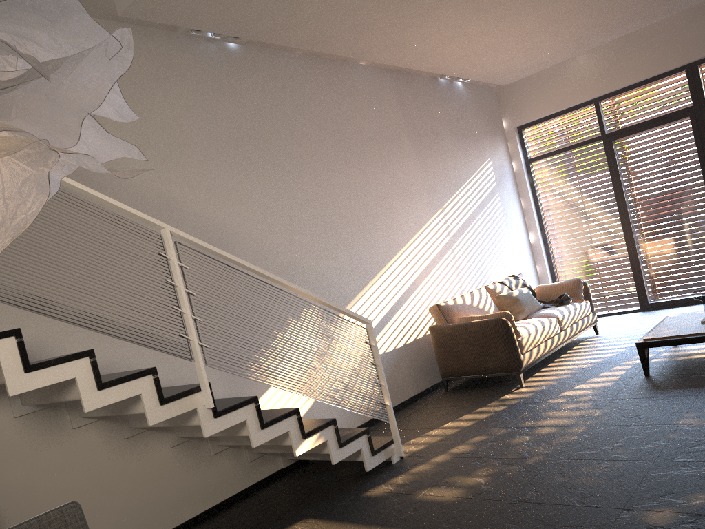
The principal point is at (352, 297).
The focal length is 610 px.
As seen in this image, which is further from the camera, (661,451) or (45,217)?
(661,451)

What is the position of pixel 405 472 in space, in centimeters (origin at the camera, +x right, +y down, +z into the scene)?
(37, 120, 419)

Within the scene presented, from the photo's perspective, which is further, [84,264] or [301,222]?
[301,222]

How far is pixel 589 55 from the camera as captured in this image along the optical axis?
793 centimetres

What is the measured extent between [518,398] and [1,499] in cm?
396

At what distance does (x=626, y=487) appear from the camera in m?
3.17

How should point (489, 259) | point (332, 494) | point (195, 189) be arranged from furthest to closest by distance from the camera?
point (489, 259)
point (195, 189)
point (332, 494)

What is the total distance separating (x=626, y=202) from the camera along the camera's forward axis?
26.5 feet

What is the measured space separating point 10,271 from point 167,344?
816mm

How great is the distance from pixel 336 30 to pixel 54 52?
459 cm

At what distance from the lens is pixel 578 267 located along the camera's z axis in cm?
869

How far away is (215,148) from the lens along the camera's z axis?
4.81 m

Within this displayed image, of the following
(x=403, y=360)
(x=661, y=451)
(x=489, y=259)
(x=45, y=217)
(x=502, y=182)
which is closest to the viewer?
(x=45, y=217)

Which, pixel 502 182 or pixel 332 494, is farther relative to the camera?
pixel 502 182

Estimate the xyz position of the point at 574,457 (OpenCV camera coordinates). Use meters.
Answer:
(1.36, 0.97, 3.74)

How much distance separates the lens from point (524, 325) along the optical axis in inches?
245

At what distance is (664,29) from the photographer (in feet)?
24.1

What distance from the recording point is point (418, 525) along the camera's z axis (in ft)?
10.9

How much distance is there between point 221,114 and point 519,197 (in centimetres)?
526

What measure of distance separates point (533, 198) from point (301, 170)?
4567 mm

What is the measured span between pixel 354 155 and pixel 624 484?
4.03 metres

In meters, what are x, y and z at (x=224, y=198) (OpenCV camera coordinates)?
(-1.01, -0.78, 4.79)

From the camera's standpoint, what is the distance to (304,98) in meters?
5.69
